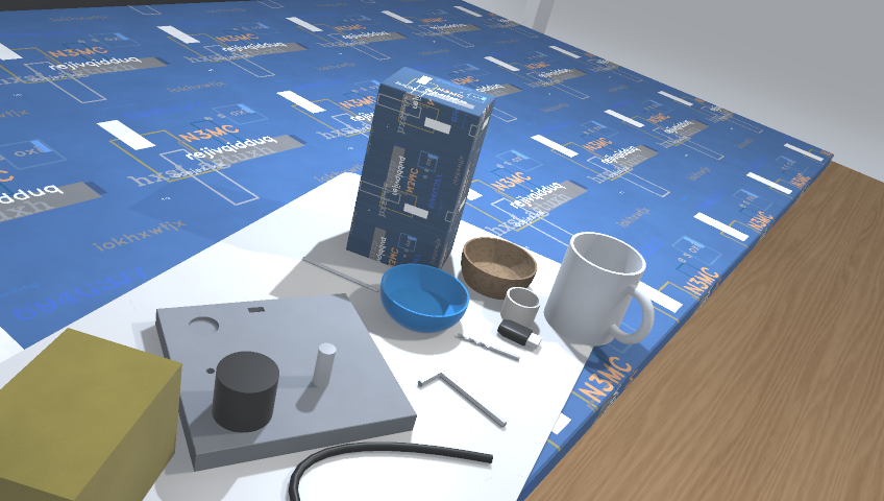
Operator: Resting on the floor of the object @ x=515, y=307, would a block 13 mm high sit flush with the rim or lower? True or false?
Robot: True
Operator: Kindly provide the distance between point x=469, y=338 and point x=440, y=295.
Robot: 61 mm
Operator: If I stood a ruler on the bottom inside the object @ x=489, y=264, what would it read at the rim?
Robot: 25 mm
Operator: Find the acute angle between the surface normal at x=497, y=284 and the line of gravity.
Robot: 84 degrees
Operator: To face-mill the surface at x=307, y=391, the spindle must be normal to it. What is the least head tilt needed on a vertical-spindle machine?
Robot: 0 degrees
